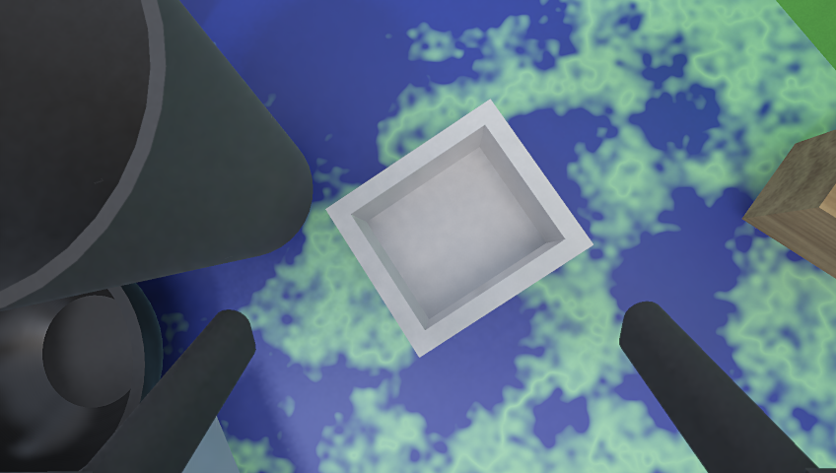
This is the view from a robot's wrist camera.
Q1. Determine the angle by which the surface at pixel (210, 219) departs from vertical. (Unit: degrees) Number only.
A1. 7

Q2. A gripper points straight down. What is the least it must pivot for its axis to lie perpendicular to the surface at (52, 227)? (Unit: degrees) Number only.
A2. 83

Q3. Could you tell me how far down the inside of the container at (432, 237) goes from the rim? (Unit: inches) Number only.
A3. 1.1

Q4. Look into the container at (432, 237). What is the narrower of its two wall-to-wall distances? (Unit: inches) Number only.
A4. 2.0

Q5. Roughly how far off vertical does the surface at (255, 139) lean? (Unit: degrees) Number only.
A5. 7

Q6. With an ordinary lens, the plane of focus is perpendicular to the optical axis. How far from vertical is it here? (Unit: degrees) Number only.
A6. 84

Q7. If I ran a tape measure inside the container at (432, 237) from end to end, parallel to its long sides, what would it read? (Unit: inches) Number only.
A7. 2.4

